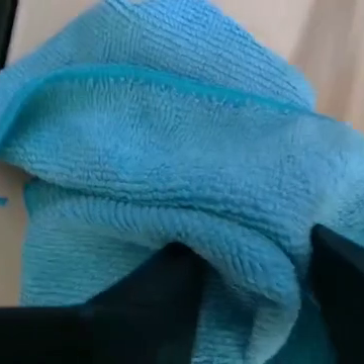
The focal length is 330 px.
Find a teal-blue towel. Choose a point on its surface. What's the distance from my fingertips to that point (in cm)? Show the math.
Where the fingertips would meet: at (261, 238), depth ≈ 10.9 cm
Teal-blue towel: at (202, 152), depth ≈ 9.6 cm
Ahead = object depth − fingertip depth = 9.6 − 10.9 = -1.3 cm
Right of the fingertips ≈ -1.8 cm
Down from the fingertips ≈ -2.7 cm
Distance = √(ahead² + right² + down²) = √((-1.3)² + (-1.8)² + (-2.7)²) = 3.5 cm
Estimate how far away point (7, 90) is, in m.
0.100
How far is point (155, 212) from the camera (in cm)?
9.0
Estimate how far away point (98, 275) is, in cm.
9.7
